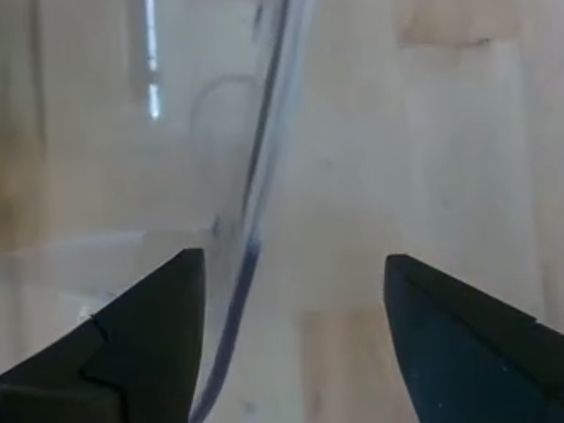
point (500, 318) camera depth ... 7.9cm
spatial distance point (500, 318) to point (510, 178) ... 13.4cm
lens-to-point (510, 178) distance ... 20.0cm
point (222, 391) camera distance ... 19.8cm
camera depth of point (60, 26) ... 19.4cm
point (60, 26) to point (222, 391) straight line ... 14.6cm
